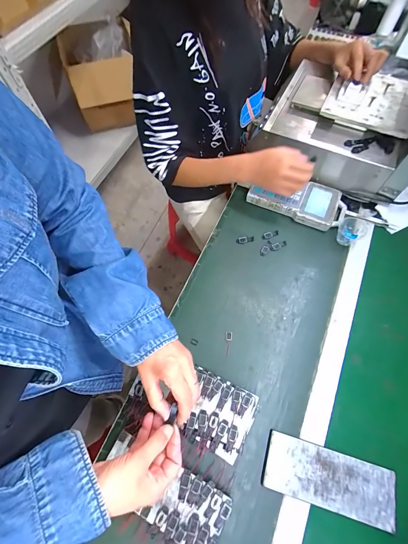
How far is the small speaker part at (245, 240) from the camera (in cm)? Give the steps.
Edge pixels: (235, 240), (253, 239)
Physical span ≈ 4.2 cm
Span in the image = √((253 − 235)² + (240 − 239)²) = 18 px
Focal length ≈ 270 px
Depth = focal length × physical span / span in the image = 270 × 4.2 / 18 = 63.0 cm
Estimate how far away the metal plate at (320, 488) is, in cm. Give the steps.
Edge pixels: (265, 456), (395, 503)
Physical span ≈ 22.2 cm
Span in the image = √((395 − 265)² + (503 − 456)²) = 138 px
Depth = focal length × physical span / span in the image = 270 × 22.2 / 138 = 43.4 cm
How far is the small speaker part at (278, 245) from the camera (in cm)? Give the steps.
Edge pixels: (269, 247), (286, 245)
Physical span ≈ 3.9 cm
Span in the image = √((286 − 269)² + (247 − 245)²) = 17 px
Depth = focal length × physical span / span in the image = 270 × 3.9 / 17 = 61.9 cm
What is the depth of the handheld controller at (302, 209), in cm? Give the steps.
Edge pixels: (250, 187), (343, 218)
Physical span ≈ 23.5 cm
Span in the image = √((343 − 250)² + (218 − 187)²) = 98 px
Depth = focal length × physical span / span in the image = 270 × 23.5 / 98 = 64.7 cm
